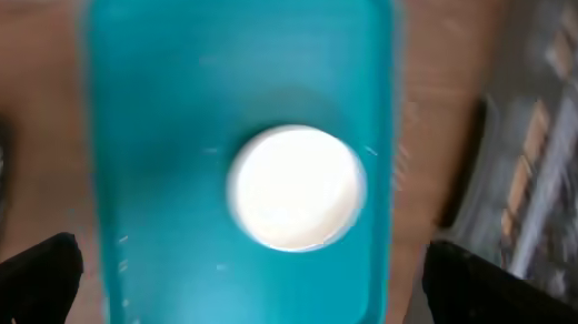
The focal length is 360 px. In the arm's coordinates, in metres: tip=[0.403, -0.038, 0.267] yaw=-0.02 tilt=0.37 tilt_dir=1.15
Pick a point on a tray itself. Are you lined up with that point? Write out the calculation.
Tray itself: pixel (236, 51)
Where the gripper would land: (211, 125)
Gap right in the image: about 0.024 m
Gap up in the image: about 0.073 m
Image right, in the arm's axes = (cos(yaw), sin(yaw)) = (cos(-0.02), sin(-0.02)) = (1.000, -0.020)
Image up, in the arm's axes = (-sin(yaw), cos(yaw)) = (0.020, 1.000)
Move = gap right * image right + gap up * image up = 0.024 * (1.000, -0.020) + 0.073 * (0.020, 1.000) = (0.025, 0.073) m
Target = tip + move = (0.403, -0.038) + (0.025, 0.073) = (0.428, 0.035) m
Distance to move = sqrt(0.025^2 + 0.073^2) = 0.077 m
Lined up (within 0.02 m)? 0.077 >= 0.02, so no
